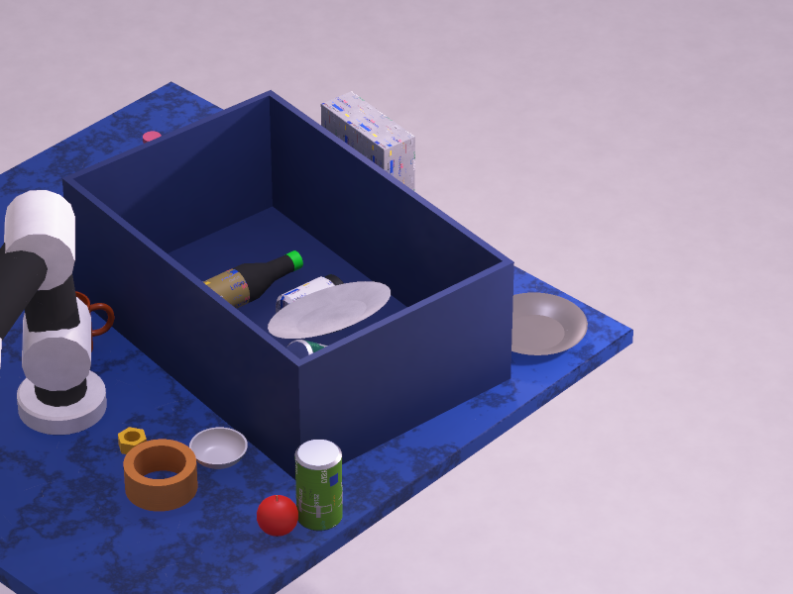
**Question:** How far from the bowl seen at (218, 447) is the surface at (355, 188) (cm)?
**Answer:** 51 cm

**Question:** How far are the nut seen at (130, 439) and the plate seen at (329, 310) from each other (cm)?
**Answer:** 37 cm

**Question:** Tell me how far into the scene the nut seen at (130, 439) sits, measured from the camera. [cm]
**Answer:** 439 cm

**Question:** Is the bowl seen at (218, 447) more than 810 cm from where the picture was taken? (Y/N)
**Answer:** N

**Question:** If you stretched a string from the surface at (788, 423) straight to the surface at (357, 403), how long would it be (cm)?
**Answer:** 168 cm

**Question:** From the camera, how far is the surface at (169, 355) (cm)?
**Answer:** 450 cm

**Question:** Please give distance of the surface at (347, 457) from the surface at (435, 234). [cm]
**Answer:** 39 cm

